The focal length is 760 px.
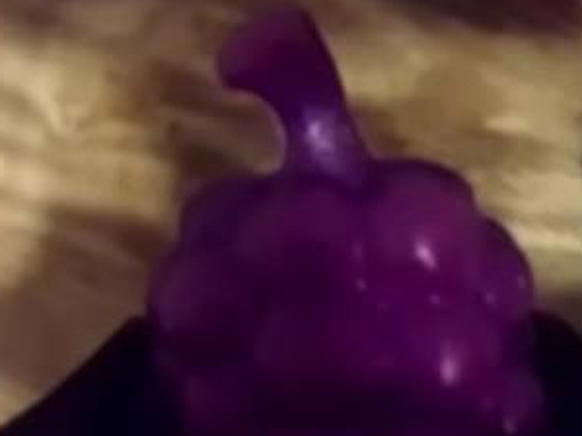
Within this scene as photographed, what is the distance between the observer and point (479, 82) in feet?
0.555

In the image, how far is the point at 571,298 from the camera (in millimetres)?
171

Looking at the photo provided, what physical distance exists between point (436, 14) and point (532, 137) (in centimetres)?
3.6

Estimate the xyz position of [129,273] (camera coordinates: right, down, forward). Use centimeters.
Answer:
(-3.9, 1.3, 17.9)

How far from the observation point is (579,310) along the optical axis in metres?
0.171

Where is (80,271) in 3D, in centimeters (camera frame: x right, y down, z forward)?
(-5.1, 1.3, 18.0)

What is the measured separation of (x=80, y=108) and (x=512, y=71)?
10.3cm

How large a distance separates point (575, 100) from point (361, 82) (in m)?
0.051

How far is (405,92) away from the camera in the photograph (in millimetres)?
171

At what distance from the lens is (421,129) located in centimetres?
17.1

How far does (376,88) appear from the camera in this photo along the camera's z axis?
0.562 feet

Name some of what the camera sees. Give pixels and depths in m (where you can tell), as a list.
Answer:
- board (82, 98): 0.178 m
- grapes (345, 324)

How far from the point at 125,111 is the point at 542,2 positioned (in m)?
0.102

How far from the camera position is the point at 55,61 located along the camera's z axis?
0.177 metres

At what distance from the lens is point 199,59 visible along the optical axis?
17.5 cm
